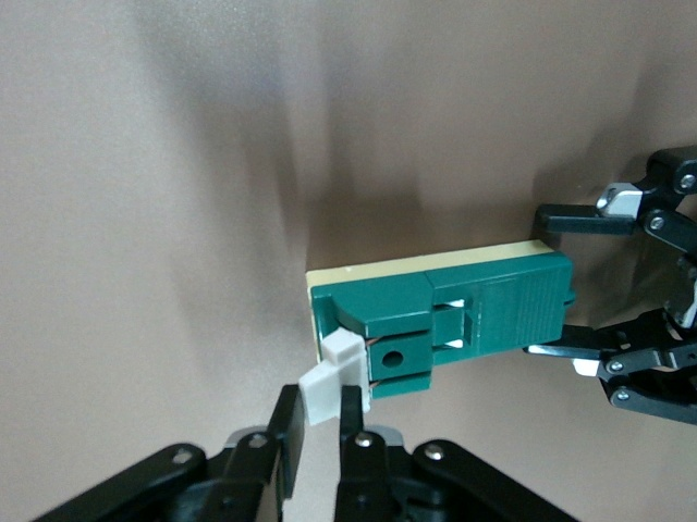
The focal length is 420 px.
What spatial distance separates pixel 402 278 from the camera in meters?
0.186

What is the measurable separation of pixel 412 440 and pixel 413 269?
124 millimetres

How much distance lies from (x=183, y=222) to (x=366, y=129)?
0.287 feet

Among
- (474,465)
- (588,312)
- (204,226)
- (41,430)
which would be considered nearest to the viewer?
(474,465)

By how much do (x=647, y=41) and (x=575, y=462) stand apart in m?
0.265

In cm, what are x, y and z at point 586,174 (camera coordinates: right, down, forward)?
(11.4, -4.3, 20.3)

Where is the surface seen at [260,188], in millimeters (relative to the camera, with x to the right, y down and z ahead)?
(-39, -32, 180)

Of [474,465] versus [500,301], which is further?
[500,301]

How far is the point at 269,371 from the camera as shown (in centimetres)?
21.9

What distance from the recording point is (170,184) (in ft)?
0.567

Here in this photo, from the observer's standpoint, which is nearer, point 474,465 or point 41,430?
point 474,465

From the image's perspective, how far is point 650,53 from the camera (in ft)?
0.601

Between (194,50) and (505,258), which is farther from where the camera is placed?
(505,258)

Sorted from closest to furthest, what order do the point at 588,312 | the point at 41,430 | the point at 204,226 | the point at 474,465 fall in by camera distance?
the point at 474,465, the point at 204,226, the point at 41,430, the point at 588,312

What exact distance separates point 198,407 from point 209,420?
0.035 feet

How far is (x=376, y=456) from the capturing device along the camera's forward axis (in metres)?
0.107

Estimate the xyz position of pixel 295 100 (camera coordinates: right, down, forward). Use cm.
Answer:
(-2.2, -6.5, 16.8)

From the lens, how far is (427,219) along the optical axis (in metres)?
0.198

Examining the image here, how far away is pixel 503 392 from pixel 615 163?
0.141 m

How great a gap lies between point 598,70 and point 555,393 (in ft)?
0.607

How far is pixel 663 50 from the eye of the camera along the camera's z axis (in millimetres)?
183

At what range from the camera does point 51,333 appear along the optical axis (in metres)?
0.191

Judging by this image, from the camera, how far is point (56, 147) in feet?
0.526
